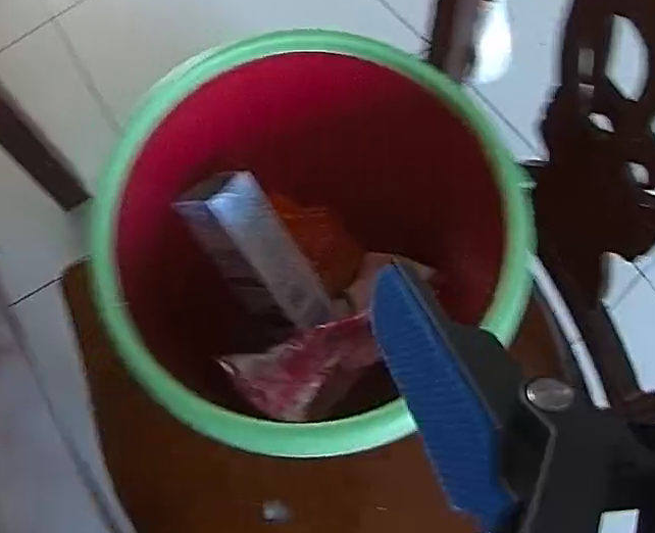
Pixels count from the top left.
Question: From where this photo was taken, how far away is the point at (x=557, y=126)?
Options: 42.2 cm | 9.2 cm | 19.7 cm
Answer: 42.2 cm

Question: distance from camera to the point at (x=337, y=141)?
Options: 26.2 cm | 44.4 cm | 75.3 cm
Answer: 44.4 cm

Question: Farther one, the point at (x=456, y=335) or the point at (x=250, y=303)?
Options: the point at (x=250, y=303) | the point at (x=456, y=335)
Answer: the point at (x=250, y=303)

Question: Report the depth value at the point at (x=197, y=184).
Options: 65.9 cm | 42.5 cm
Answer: 42.5 cm

